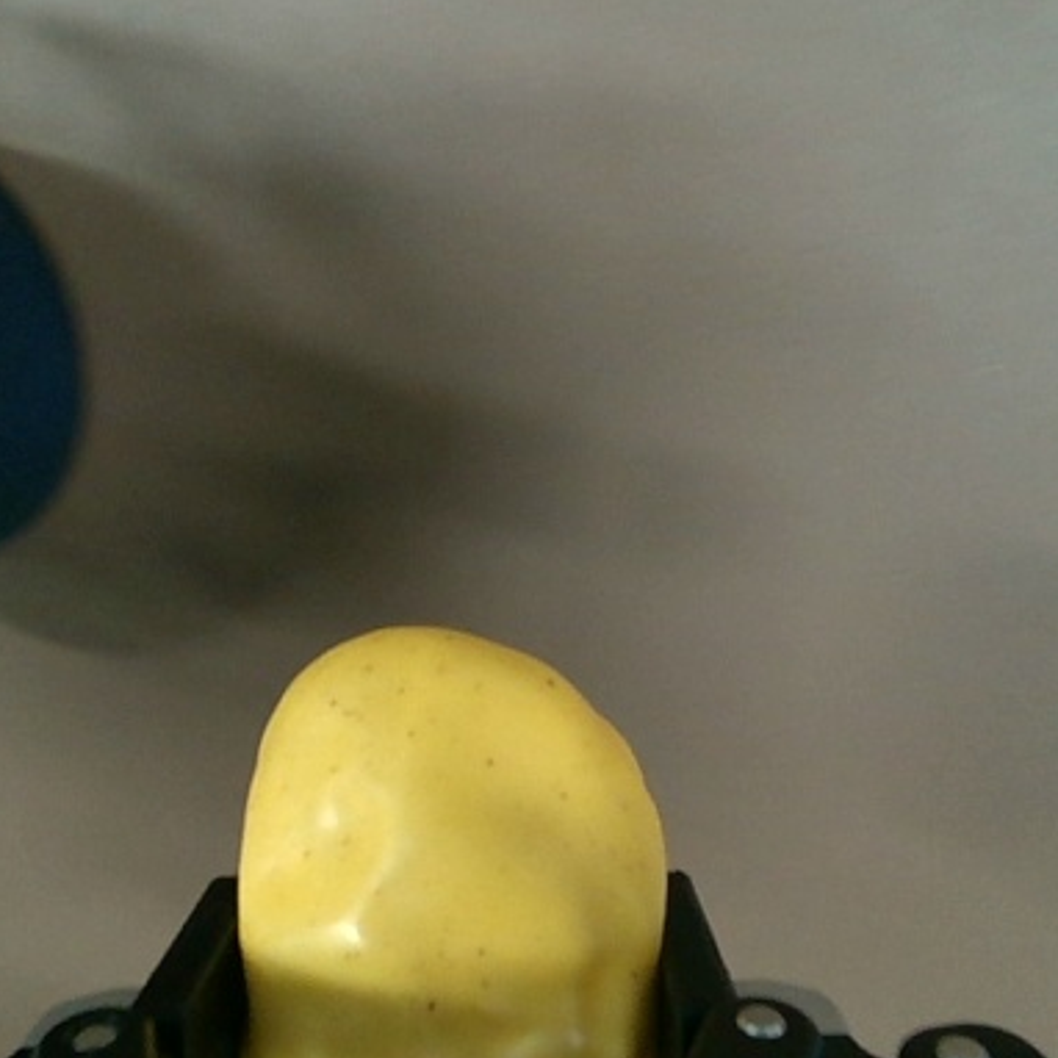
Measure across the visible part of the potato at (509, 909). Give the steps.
Real span ≈ 5.1 cm
Edge pixels: (242, 909), (663, 909)
Span in the image = 663 - 242 = 421 px
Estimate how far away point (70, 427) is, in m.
0.357
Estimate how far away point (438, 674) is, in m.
0.130
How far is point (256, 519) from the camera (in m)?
0.360
